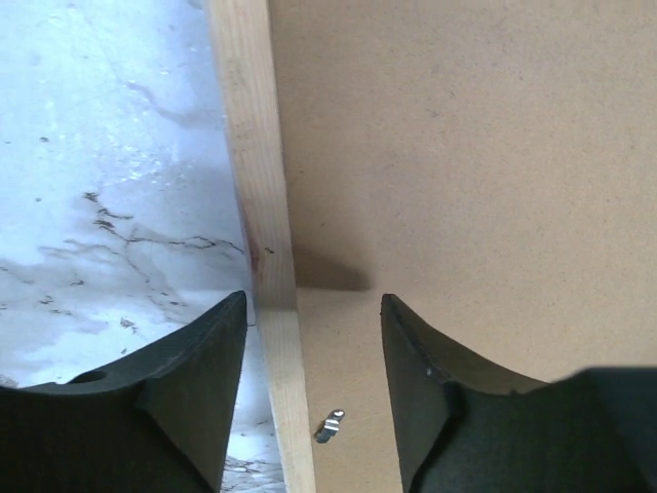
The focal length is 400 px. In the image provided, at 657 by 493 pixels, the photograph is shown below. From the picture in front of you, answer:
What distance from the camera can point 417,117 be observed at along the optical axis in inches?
5.40

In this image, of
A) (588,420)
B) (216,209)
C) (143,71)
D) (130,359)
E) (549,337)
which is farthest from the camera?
(549,337)

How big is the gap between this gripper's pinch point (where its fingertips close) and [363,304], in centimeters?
3.2

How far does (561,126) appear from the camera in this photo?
5.83 inches

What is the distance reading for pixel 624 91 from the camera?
145 millimetres

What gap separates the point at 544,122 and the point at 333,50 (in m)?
0.083

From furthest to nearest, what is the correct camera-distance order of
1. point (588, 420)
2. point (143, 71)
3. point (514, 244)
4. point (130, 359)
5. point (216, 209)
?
point (514, 244)
point (216, 209)
point (143, 71)
point (130, 359)
point (588, 420)

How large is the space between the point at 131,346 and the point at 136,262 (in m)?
0.041

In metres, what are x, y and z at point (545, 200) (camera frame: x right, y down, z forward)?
(0.087, -0.021, 0.163)

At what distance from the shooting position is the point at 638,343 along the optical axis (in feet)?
0.711

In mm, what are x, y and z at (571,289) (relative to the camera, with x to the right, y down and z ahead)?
(114, 18, 190)

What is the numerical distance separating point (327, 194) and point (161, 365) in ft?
0.276

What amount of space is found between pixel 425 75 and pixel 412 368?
93mm

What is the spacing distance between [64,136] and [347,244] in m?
0.100

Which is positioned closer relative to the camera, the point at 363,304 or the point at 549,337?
the point at 363,304

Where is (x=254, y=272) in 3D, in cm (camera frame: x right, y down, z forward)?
(-2.8, 0.8, 14.6)

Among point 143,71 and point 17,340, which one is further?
point 17,340

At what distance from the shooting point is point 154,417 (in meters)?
0.071

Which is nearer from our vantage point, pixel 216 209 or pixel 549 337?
pixel 216 209

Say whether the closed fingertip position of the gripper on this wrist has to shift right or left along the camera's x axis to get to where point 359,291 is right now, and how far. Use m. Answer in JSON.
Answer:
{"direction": "right", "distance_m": 0.018}

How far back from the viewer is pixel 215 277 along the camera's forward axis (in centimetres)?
15.5

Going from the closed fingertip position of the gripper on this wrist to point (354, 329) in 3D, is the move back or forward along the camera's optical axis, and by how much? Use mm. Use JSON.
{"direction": "forward", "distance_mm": 30}

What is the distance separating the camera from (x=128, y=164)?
0.419 feet

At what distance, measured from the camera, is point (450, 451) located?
0.064m

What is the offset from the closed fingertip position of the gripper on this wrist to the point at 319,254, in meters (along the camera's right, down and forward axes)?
(0.002, -0.018, 0.008)

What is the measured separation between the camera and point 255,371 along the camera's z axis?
184 millimetres

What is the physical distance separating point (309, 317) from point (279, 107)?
0.086m
